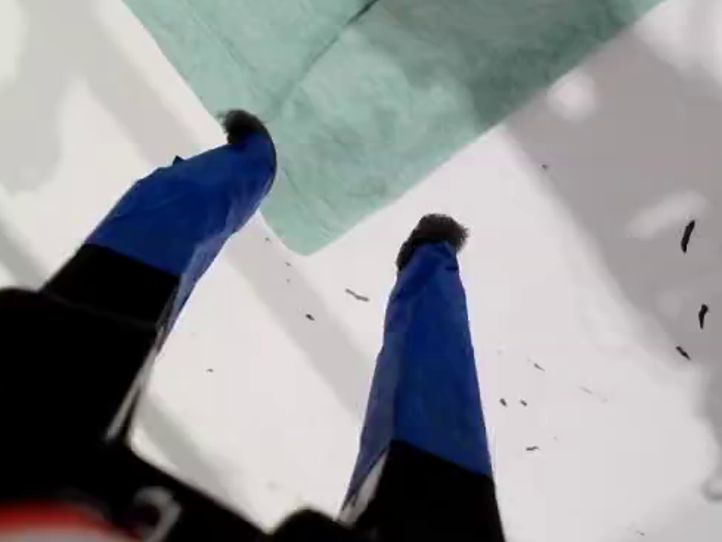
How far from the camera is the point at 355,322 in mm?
302

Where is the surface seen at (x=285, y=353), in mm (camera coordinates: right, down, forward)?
(-34, 38, 334)

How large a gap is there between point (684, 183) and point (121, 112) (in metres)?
0.22

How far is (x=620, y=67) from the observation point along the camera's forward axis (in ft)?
0.65

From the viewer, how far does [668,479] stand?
0.27 meters

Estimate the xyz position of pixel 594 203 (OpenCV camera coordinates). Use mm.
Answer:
(73, -21, 224)

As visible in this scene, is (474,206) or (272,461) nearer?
(474,206)

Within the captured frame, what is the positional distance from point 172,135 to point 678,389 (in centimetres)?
21.6

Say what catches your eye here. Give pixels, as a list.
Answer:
- cloth (372, 62)

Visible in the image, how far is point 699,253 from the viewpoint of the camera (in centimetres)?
21.5

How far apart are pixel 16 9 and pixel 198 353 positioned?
170 millimetres

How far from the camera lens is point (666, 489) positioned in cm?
27.4

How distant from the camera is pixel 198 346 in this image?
362mm

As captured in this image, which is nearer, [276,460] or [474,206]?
[474,206]

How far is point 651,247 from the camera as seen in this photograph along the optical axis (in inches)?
8.76

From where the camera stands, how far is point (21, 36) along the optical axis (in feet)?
1.05

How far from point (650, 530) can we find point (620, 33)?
0.20 m

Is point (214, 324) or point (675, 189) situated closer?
point (675, 189)
